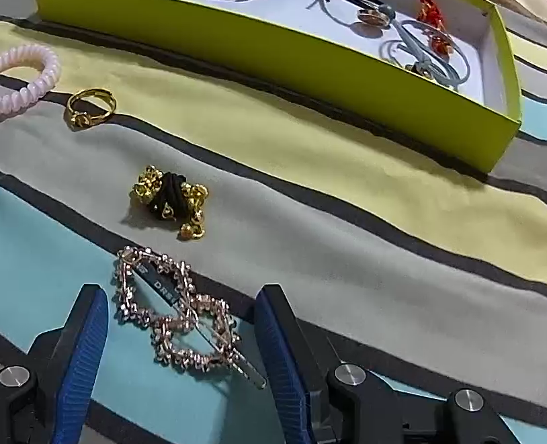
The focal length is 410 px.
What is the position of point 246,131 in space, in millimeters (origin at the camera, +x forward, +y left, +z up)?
(168, 11, 37)

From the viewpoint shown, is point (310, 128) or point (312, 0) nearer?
point (310, 128)

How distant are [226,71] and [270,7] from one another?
7.9cm

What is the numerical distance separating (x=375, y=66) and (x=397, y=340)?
0.11 meters

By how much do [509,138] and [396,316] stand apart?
9.5 centimetres

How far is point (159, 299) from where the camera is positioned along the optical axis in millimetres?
123

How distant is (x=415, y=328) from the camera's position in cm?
13.1

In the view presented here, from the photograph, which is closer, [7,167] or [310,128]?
[7,167]

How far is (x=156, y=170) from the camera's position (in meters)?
0.14

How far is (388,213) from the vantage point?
0.16m

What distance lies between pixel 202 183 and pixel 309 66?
73 millimetres

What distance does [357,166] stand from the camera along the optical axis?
167mm

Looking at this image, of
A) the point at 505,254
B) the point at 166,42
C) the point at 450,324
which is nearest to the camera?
the point at 450,324

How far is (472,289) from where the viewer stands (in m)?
0.14

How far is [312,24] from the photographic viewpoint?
22.8 centimetres

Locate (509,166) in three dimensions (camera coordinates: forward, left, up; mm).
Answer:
(182, -121, 24)

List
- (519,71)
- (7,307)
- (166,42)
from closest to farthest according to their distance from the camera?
(7,307), (166,42), (519,71)

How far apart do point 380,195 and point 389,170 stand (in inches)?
0.57

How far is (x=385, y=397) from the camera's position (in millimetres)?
77

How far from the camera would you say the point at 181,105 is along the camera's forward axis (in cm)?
17.2

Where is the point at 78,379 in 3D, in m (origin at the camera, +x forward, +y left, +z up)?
(0.076, 0.040, -0.034)

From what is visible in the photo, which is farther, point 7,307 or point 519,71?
point 519,71
